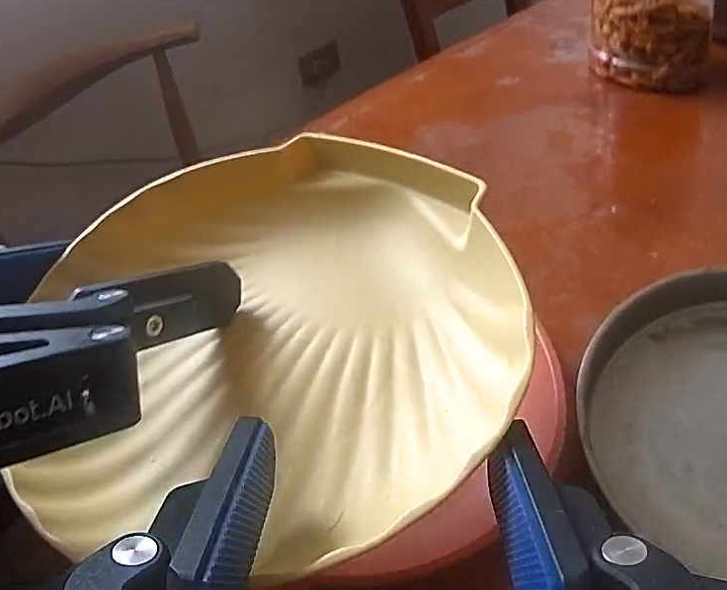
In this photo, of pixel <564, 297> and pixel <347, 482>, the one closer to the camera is pixel <347, 482>.
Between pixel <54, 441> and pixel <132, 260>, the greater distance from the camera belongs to pixel <132, 260>.
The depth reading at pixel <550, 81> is forty-two centimetres.
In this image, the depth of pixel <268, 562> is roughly twelve centimetres.
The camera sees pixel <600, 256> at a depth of twenty-seven centimetres.
